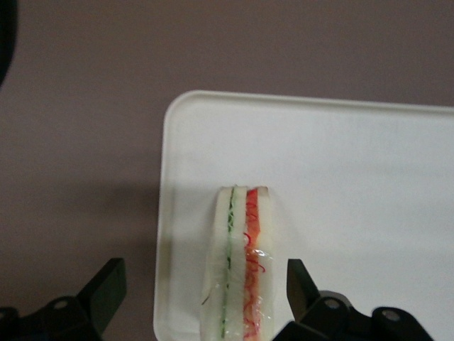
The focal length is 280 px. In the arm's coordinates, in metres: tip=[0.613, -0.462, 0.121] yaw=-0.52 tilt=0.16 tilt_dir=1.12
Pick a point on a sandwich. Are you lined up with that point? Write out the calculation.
Sandwich: pixel (241, 270)
Spot straight below the gripper: (214, 239)
Gap right in the image ≈ 0.020 m
Gap up in the image ≈ -0.019 m
Image right, in the arm's axes = (cos(yaw), sin(yaw)) = (cos(-0.52), sin(-0.52)) = (0.868, -0.497)
Image up, in the arm's axes = (-sin(yaw), cos(yaw)) = (0.497, 0.868)
Move = gap right * image right + gap up * image up = 0.020 * (0.868, -0.497) + (-0.019) * (0.497, 0.868) = (0.008, -0.026) m
New position = tip + move = (0.613, -0.462) + (0.008, -0.026) = (0.621, -0.488) m
Distance to move = sqrt(0.008^2 + (-0.026)^2) = 0.027 m
Lined up (within 0.02 m)? 0.027 >= 0.02, so no
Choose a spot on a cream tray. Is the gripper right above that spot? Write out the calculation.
Cream tray: pixel (355, 178)
Spot straight below the gripper: (214, 239)
Gap right in the image ≈ 0.139 m
Gap up in the image ≈ 0.045 m
Image right, in the arm's axes = (cos(yaw), sin(yaw)) = (cos(-0.52), sin(-0.52)) = (0.868, -0.497)
Image up, in the arm's axes = (-sin(yaw), cos(yaw)) = (0.497, 0.868)
Move = gap right * image right + gap up * image up = 0.139 * (0.868, -0.497) + 0.045 * (0.497, 0.868) = (0.143, -0.030) m
New position = tip + move = (0.613, -0.462) + (0.143, -0.030) = (0.756, -0.492) m
Distance to move = sqrt(0.143^2 + (-0.030)^2) = 0.146 m
Lined up (within 0.02 m)? 0.146 >= 0.02, so no
